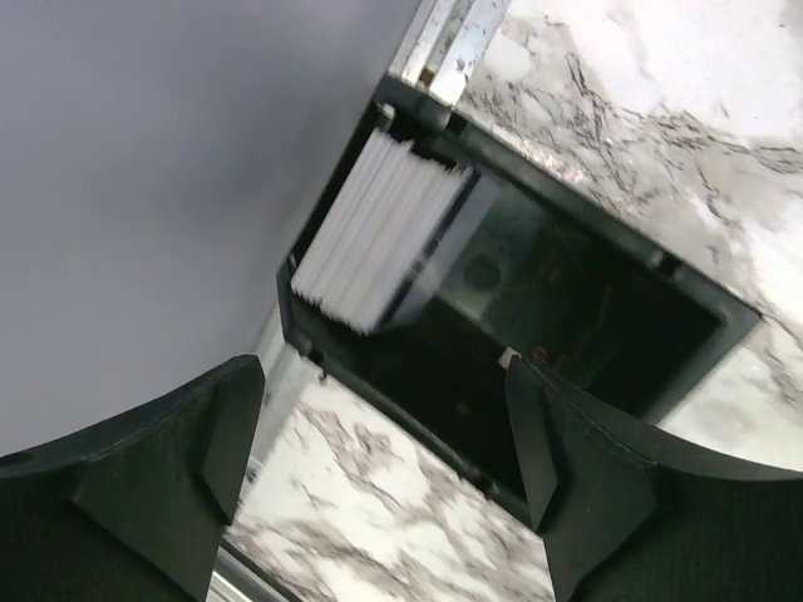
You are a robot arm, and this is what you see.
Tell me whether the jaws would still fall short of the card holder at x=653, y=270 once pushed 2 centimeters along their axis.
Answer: yes
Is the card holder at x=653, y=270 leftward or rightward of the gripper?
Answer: right
